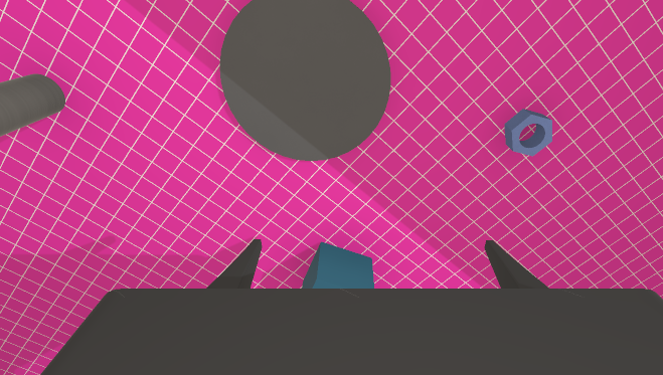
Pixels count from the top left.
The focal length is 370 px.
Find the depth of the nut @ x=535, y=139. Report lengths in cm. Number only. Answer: 24.2
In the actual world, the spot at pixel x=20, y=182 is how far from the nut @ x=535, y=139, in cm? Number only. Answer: 35.9
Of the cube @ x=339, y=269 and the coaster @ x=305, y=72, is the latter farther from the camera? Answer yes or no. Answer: No.
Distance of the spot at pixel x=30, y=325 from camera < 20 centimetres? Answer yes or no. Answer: No.
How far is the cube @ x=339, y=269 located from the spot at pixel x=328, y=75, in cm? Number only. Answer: 13.6
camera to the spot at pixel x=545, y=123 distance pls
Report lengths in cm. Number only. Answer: 22.9
